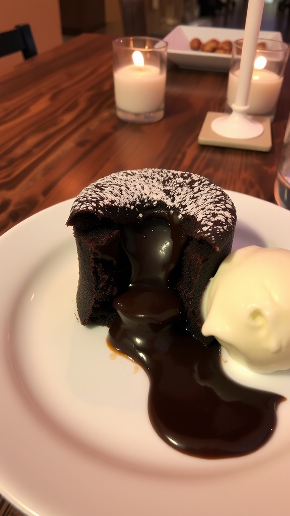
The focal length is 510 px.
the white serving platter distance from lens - 721mm
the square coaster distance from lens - 570mm
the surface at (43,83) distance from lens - 709mm
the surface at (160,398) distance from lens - 374mm
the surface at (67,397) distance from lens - 371mm
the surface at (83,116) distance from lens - 642mm
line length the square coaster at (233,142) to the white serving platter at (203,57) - 216mm
